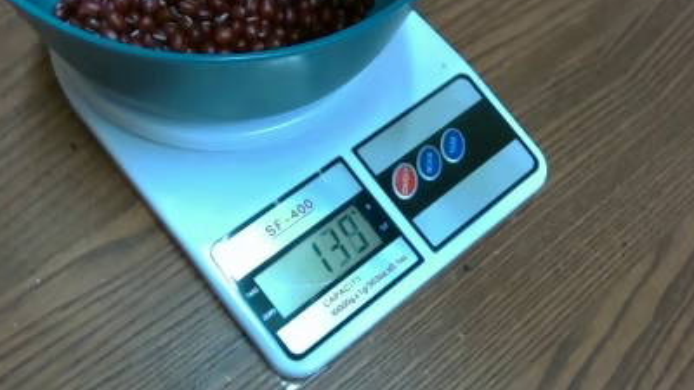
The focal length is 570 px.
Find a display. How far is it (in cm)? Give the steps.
Position in the image: (337, 247)
Edges: (269, 297), (369, 222)
Apparent span = sqrt((369 - 269)^2 + (297 - 222)^2) = 125 px
Actual span ≈ 5.1 cm
Depth = focal length * actual span / apparent span = 570 * 5.1 / 125 = 23.3 cm
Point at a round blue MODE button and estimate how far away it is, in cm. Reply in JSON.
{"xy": [451, 137], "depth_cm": 24.6}
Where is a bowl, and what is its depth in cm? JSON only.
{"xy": [247, 85], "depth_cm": 16.9}
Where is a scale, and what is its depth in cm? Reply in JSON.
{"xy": [321, 203], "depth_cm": 22.9}
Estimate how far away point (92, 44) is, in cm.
15.0
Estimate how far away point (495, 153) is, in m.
0.248
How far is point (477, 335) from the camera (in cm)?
23.8
